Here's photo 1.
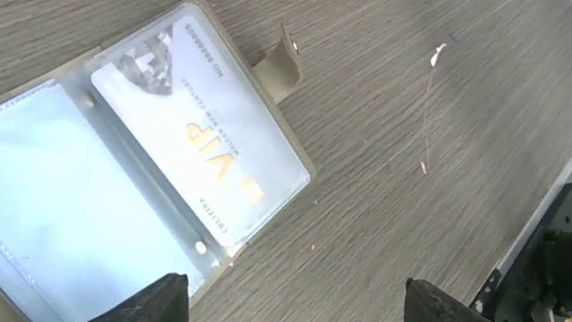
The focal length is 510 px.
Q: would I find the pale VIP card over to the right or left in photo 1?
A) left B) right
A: A)
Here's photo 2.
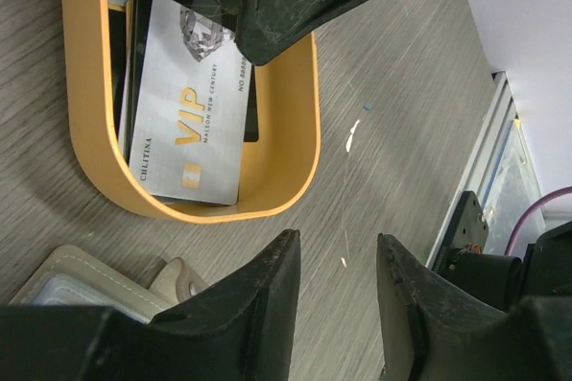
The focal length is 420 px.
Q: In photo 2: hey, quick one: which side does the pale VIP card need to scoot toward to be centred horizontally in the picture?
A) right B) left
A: A)
